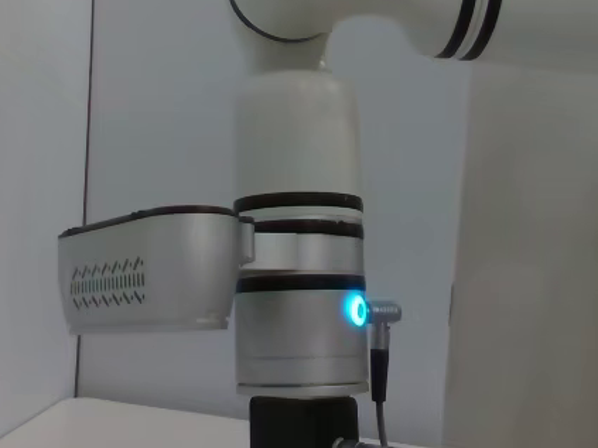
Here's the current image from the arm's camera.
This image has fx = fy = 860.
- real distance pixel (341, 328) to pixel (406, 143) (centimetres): 45.5
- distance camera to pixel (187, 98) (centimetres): 84.6
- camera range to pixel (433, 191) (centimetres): 84.0
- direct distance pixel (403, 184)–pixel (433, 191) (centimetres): 2.9
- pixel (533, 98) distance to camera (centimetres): 190.0
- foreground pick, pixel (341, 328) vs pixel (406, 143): pixel (341, 328)
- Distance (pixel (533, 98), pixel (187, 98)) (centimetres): 123.2
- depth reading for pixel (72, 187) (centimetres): 82.6
